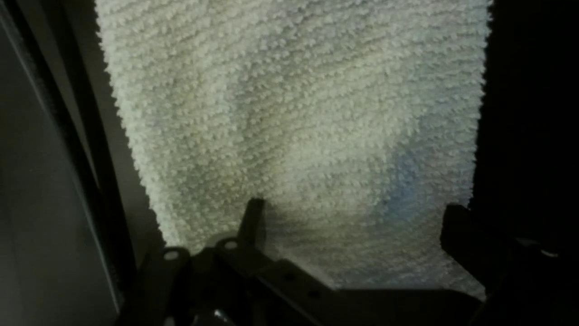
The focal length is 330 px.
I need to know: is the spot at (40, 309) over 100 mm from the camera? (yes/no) yes
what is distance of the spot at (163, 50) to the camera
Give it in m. 0.13 m
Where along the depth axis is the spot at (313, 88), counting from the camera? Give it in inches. 5 in
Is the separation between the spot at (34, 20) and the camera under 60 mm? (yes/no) no
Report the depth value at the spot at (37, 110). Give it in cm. 15 cm
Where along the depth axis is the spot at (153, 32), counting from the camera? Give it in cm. 13 cm
